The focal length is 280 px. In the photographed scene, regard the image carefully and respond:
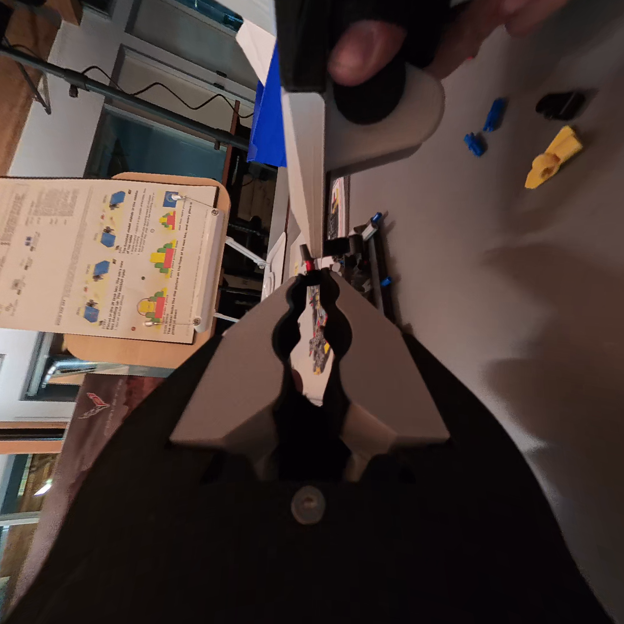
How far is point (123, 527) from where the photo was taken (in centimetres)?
5.0

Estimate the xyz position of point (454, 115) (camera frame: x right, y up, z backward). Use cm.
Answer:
(9.2, 12.7, -17.9)

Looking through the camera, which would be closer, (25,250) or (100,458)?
(100,458)

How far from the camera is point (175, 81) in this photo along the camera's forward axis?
4.09 metres

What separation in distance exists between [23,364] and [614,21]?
4332mm

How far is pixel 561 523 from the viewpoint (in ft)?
0.32

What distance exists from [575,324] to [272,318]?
0.11 m

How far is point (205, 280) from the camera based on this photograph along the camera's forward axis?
1.483ft

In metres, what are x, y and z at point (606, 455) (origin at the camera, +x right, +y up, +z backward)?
(0.096, -0.047, -0.091)

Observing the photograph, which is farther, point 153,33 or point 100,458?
point 153,33

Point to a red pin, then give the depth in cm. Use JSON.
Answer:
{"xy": [309, 266], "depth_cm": 13.9}

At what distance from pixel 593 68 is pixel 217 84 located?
5646 millimetres

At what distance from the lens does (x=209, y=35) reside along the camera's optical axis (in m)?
4.38

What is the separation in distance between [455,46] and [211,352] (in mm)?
158

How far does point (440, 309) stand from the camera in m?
0.16

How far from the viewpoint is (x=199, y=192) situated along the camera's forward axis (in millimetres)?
499

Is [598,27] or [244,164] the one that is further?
[244,164]

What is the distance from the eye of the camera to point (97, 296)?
47.1 centimetres
